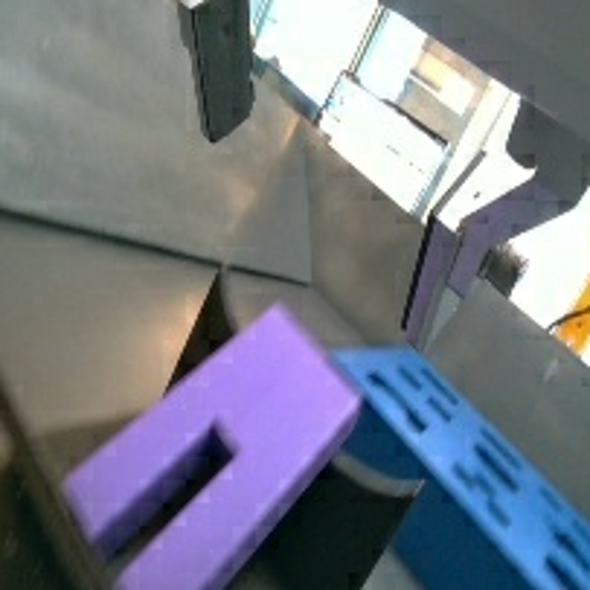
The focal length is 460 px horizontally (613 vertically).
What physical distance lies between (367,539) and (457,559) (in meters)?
0.124

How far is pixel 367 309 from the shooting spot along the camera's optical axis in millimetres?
636

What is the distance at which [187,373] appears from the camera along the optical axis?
0.754ft

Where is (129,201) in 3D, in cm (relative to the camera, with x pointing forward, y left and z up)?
(38.0, 13.9, 5.9)

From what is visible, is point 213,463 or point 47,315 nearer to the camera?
point 213,463

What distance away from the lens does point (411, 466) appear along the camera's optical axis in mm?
290

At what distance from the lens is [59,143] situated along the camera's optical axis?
32.9 centimetres

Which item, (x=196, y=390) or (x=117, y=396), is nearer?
(x=196, y=390)

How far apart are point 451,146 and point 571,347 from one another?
2128mm

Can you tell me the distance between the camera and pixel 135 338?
28.7cm

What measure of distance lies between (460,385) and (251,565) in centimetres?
43.6

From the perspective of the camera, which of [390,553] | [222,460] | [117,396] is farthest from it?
[390,553]

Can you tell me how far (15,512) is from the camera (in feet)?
0.523

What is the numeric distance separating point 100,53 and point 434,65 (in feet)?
9.234

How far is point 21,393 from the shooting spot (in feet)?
0.653

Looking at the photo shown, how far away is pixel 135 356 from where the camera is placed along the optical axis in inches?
10.73

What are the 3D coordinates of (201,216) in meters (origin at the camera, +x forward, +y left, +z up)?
(0.462, 0.095, 0.060)

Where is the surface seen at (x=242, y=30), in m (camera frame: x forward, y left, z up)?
(0.159, 0.018, 0.070)

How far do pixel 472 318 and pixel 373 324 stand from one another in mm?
129

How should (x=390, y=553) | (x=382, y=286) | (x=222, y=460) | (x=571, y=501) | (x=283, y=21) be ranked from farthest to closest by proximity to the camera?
(x=283, y=21) → (x=382, y=286) → (x=571, y=501) → (x=390, y=553) → (x=222, y=460)

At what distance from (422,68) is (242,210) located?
267.6 cm

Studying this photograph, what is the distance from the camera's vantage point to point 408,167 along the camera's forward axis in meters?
2.610

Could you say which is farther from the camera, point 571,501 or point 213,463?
point 571,501
